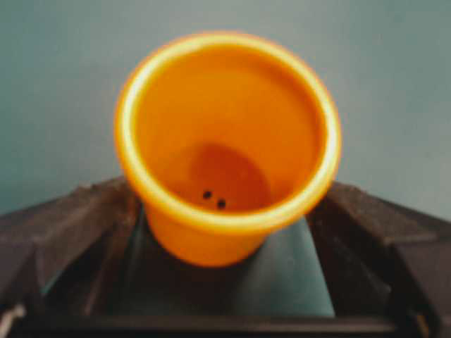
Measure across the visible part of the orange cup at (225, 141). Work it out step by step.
Physical size ≈ 5.0 cm
Edges: (132, 186), (327, 93)
Size in the image = √((327 − 132)² + (186 − 93)²) = 216 px
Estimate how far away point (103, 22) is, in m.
0.194
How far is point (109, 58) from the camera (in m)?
0.187
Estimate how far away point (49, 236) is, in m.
0.097
